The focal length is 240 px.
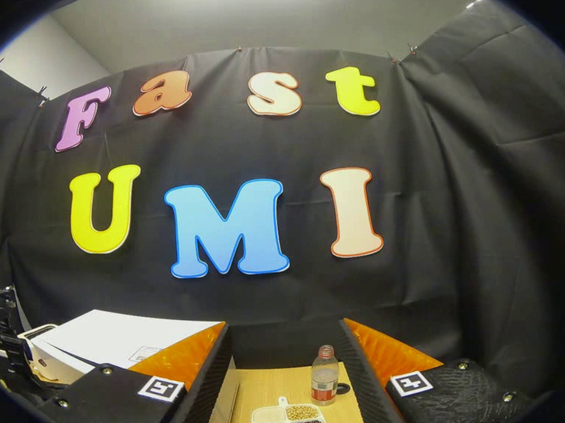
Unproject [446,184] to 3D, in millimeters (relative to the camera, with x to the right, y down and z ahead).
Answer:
(524, -107, 621)

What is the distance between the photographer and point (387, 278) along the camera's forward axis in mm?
645

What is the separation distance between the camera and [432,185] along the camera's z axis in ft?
2.11

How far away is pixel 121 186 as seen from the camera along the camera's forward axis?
60.4 centimetres

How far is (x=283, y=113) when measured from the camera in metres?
0.71

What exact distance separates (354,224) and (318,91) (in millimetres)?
537

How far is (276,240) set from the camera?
66.4 cm

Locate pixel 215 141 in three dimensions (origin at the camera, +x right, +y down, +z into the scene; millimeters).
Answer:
(-200, -242, 671)

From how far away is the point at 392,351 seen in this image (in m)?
0.09

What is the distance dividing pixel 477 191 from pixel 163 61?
1.22 metres

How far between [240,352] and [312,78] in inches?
42.37

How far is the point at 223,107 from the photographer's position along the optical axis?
68.4cm

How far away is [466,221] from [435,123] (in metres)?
0.40

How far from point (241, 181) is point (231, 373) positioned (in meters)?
0.59

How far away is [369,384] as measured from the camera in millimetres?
68

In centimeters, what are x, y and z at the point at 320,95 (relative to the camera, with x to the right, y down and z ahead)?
(13.2, -46.1, 73.2)

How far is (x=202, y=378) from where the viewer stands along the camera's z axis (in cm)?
7.3

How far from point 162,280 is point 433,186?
2.951 ft
